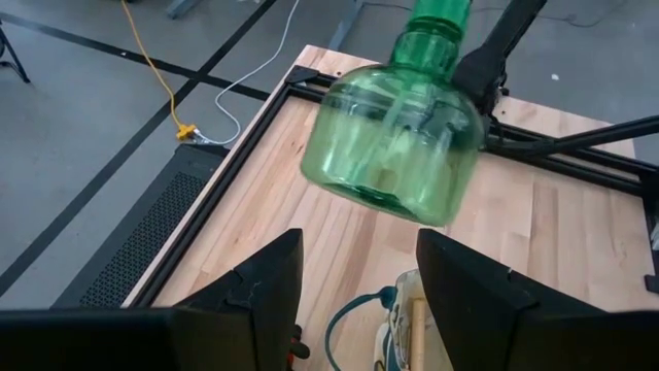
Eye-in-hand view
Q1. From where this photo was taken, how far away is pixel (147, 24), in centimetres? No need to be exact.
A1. 233 cm.

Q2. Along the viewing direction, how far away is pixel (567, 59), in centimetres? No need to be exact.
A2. 226 cm.

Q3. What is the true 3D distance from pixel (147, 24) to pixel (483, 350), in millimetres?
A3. 2889 mm.

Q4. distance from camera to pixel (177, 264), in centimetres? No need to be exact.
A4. 52 cm.

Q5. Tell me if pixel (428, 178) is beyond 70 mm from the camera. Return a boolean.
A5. True

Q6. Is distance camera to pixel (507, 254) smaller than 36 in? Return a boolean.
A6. True

